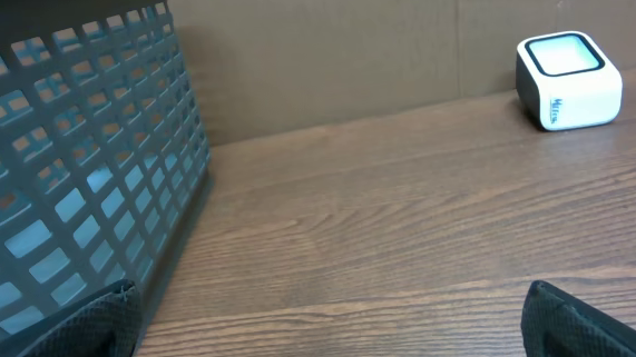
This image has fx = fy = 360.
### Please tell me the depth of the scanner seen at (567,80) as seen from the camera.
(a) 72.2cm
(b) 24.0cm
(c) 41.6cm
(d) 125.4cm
c

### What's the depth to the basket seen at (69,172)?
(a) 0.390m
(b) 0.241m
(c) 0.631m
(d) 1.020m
b

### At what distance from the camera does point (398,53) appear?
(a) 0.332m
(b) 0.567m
b

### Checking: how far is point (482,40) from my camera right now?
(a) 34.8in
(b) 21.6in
b

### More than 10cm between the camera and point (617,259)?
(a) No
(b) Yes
b

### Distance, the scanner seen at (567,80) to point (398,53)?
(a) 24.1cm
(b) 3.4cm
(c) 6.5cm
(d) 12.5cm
a

